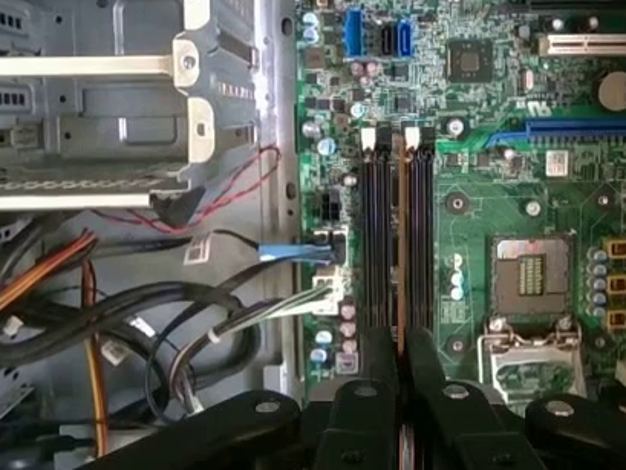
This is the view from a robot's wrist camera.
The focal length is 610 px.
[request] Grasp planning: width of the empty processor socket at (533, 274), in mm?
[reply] 40 mm or so.
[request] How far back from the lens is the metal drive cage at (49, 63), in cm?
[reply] Its depth is about 16.4 cm.
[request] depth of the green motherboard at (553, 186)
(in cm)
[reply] Close to 30.9 cm.
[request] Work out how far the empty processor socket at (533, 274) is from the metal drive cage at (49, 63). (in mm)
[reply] Best guess: 244 mm.
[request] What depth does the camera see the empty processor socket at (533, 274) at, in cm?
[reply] It's roughly 31.1 cm from the lens.
